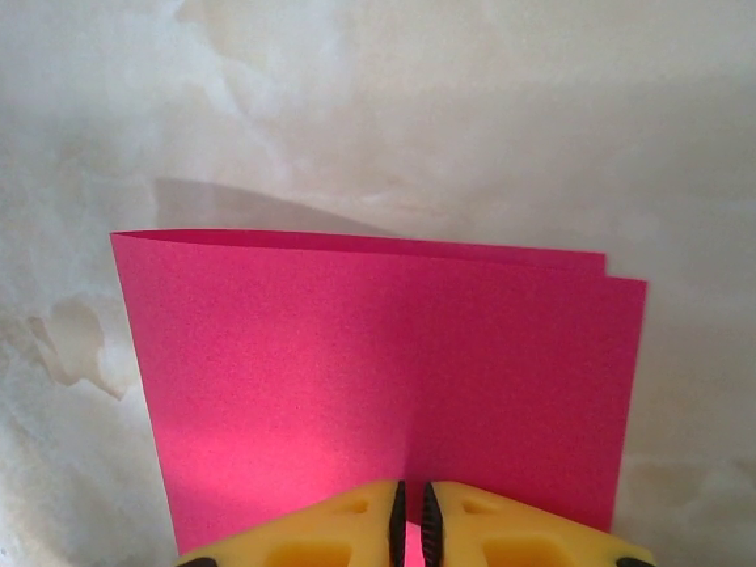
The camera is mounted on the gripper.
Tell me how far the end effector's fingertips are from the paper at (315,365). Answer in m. 0.031 meters.
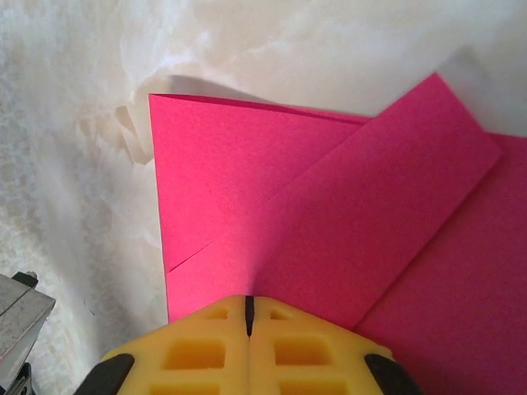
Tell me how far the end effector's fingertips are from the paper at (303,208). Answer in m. 0.034 meters.
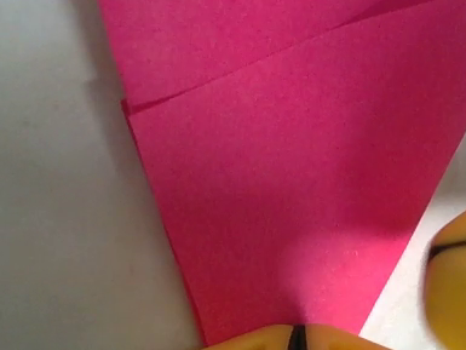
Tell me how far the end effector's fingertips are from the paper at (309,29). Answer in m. 0.060 meters.
